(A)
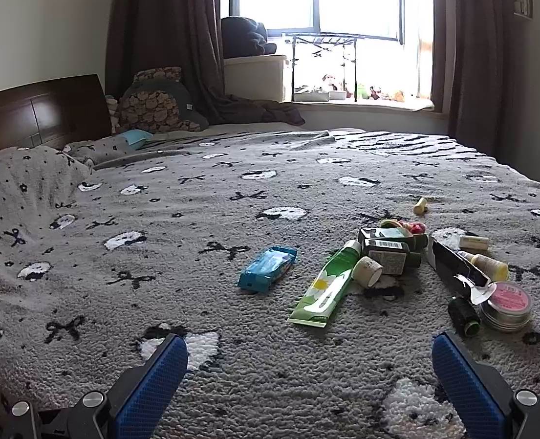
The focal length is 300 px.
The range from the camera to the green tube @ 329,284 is 0.353 m.
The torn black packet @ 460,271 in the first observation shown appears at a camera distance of 0.321 m.
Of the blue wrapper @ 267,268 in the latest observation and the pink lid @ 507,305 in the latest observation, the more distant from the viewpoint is the blue wrapper.
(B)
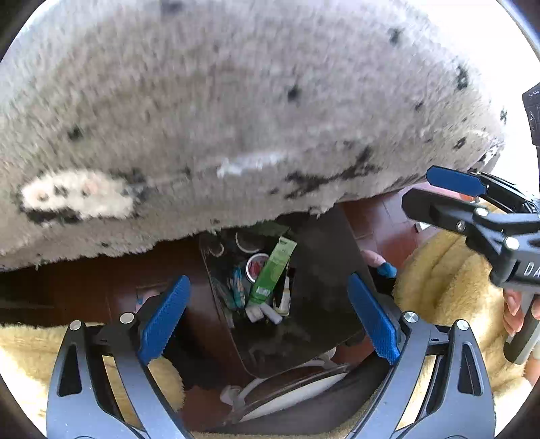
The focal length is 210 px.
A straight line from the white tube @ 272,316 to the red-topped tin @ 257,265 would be 0.112 m long.
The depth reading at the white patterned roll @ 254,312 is 0.390 m.
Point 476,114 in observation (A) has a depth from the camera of 1.439 m.
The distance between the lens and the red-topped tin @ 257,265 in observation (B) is 0.428 m.
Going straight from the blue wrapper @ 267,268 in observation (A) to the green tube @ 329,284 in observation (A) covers 0.080 m.
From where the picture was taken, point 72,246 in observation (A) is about 0.534 m away.
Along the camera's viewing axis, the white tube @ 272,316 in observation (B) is 0.387 m out.
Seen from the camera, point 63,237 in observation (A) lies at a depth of 0.584 m.
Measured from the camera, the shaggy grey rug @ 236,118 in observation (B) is 0.086 m away.
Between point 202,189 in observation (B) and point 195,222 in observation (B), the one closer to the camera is point 202,189 in observation (B).
